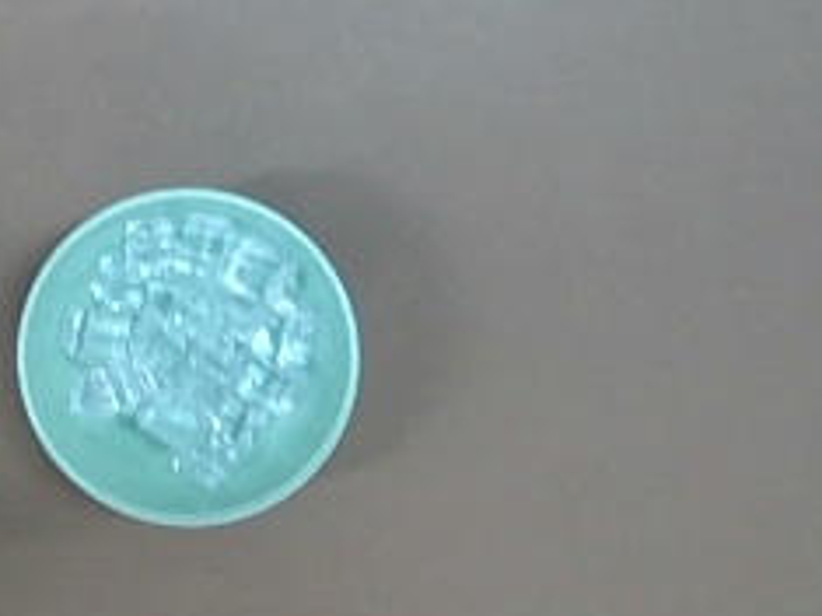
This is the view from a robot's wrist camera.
Q: Is the pale green bowl's width under 4in?
A: No.
Q: i need the depth for the pale green bowl
Answer in inches. No need to be exact. Digits only.
A: 22
